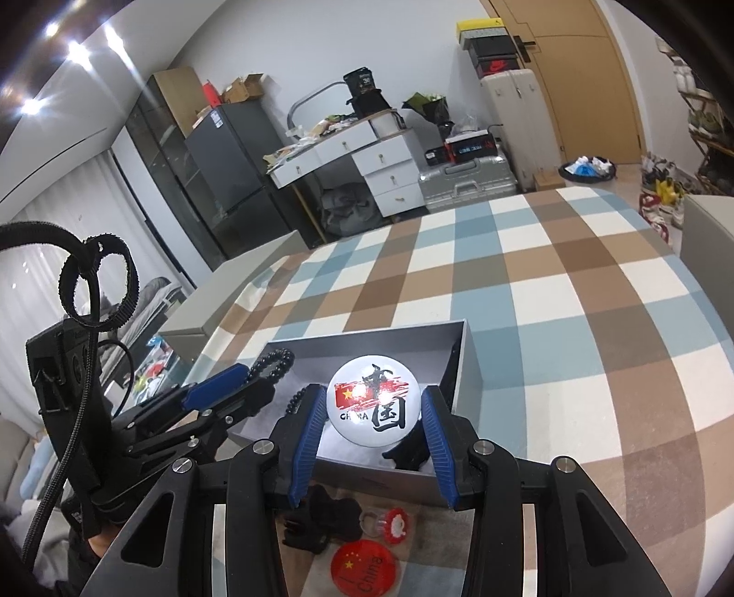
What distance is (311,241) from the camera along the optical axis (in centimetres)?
208.5

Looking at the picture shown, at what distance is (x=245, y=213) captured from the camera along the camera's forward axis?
1.936 metres

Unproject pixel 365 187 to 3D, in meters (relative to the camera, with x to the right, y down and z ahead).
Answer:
(-0.070, -0.961, 1.911)

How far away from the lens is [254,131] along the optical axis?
5.399 feet

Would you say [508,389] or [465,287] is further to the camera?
[465,287]

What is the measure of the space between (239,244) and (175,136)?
4.049 ft

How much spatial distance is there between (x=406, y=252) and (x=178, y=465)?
396mm

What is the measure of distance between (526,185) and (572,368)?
1466 millimetres

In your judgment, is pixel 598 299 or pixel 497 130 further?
pixel 497 130

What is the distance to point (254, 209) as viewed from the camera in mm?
1888

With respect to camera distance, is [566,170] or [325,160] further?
[325,160]

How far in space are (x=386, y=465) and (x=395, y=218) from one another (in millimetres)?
1725

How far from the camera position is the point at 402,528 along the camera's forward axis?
132 mm

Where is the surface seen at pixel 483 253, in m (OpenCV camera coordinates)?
(0.134, -0.081, 0.324)

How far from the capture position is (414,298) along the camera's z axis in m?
0.316

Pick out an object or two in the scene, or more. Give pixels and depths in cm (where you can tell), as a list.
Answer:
- small red ring [394,524]
- shiny round white badge [374,406]: 11.5 cm
- red round badge [364,567]
- black clip [320,519]: 13.1 cm

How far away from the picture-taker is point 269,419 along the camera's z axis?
0.234 m

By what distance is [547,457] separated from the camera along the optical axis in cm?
13.2
